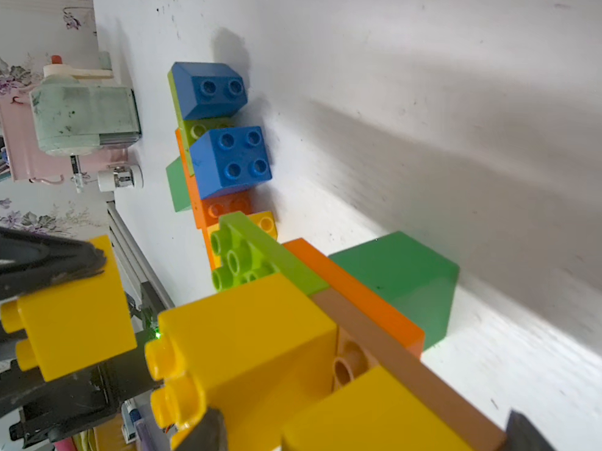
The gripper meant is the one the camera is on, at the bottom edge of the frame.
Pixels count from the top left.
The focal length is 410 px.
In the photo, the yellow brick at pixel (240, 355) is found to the left of the gripper.
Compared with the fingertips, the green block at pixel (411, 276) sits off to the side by 1.9 cm right.
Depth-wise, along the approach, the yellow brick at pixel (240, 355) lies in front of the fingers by 0.7 cm.
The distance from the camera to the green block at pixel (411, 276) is 14.6 cm.
